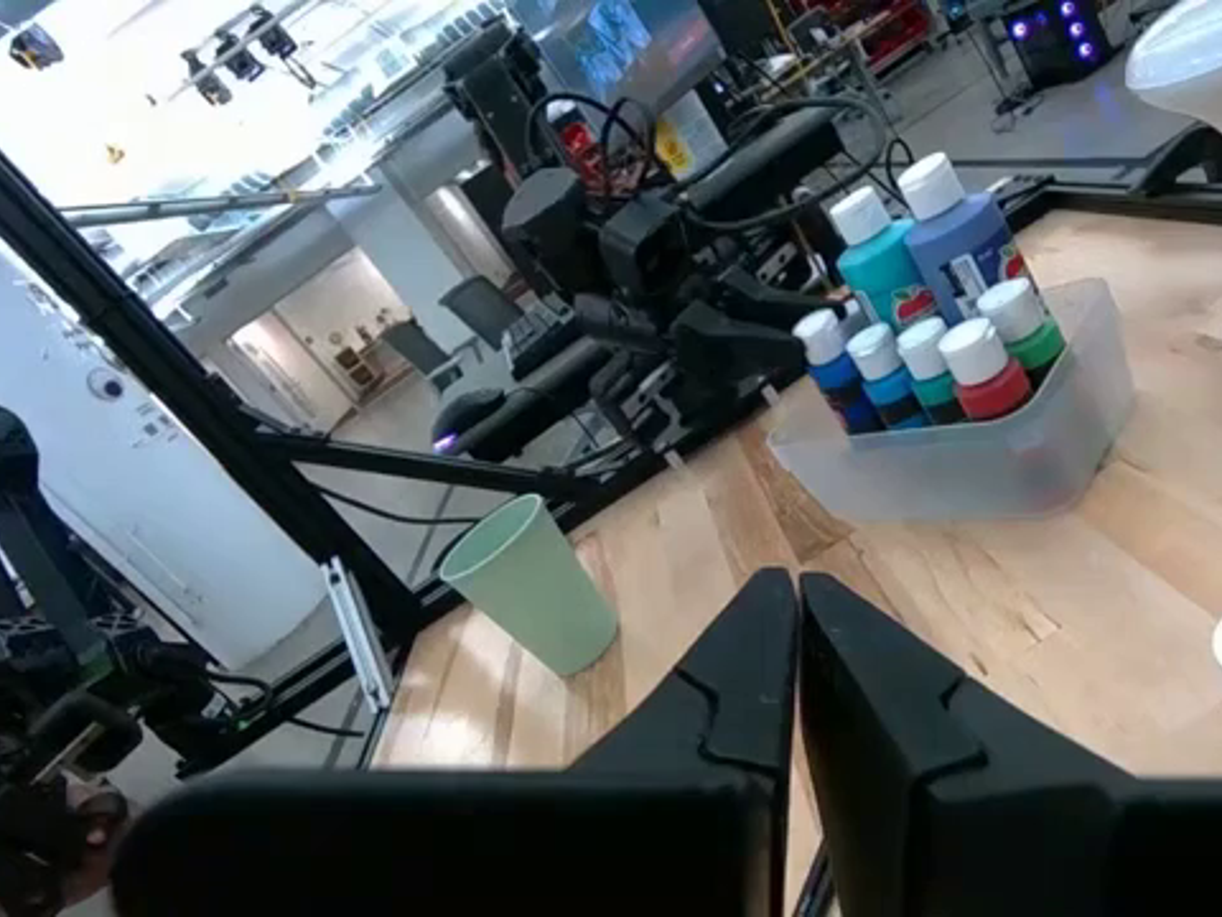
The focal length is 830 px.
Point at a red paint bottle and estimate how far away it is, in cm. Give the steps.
Position in the image: (991, 380)
Edge pixels: (962, 325), (1006, 414)
Span in the image = √((1006 - 962)² + (414 - 325)²) = 99 px
Actual span ≈ 4.8 cm
Depth = focal length · actual span / span in the image = 830 · 4.8 / 99 = 40.2 cm
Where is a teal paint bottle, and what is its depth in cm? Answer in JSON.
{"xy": [879, 266], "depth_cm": 45.1}
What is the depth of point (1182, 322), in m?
0.484
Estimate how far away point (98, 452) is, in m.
3.519
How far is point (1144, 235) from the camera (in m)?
0.606
